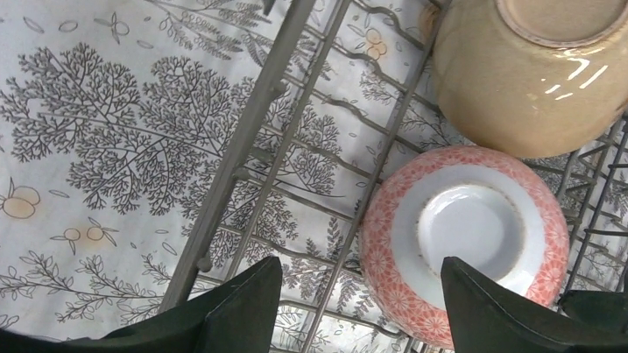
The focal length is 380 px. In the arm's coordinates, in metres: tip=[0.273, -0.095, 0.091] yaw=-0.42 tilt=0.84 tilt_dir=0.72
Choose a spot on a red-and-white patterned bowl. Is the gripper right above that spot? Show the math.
Red-and-white patterned bowl: pixel (464, 229)
Where the gripper would land: (307, 227)
Gap right in the image ~ 0.046 m
Gap up in the image ~ 0.010 m
Image right, in the arm's axes = (cos(yaw), sin(yaw)) = (cos(-0.42), sin(-0.42)) = (0.913, -0.408)
Image up, in the arm's axes = (-sin(yaw), cos(yaw)) = (0.408, 0.913)
Move = gap right * image right + gap up * image up = 0.046 * (0.913, -0.408) + 0.010 * (0.408, 0.913) = (0.046, -0.010) m
Target = tip + move = (0.273, -0.095) + (0.046, -0.010) = (0.319, -0.105) m
Distance to move = sqrt(0.046**2 + (-0.010)**2) = 0.047 m
Lined up (within 0.02 m)? 0.047 >= 0.02, so no
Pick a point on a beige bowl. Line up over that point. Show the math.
Beige bowl: pixel (539, 76)
Where the gripper would land: (307, 227)
Gap right in the image ~ 0.084 m
Gap up in the image ~ 0.077 m
Image right, in the arm's axes = (cos(yaw), sin(yaw)) = (cos(-0.42), sin(-0.42)) = (0.913, -0.408)
Image up, in the arm's axes = (-sin(yaw), cos(yaw)) = (0.408, 0.913)
Move = gap right * image right + gap up * image up = 0.084 * (0.913, -0.408) + 0.077 * (0.408, 0.913) = (0.108, 0.036) m
Target = tip + move = (0.273, -0.095) + (0.108, 0.036) = (0.381, -0.059) m
Distance to move = sqrt(0.108**2 + 0.036**2) = 0.114 m
Lined up before moving (within 0.02 m)? 0.114 >= 0.02, so no
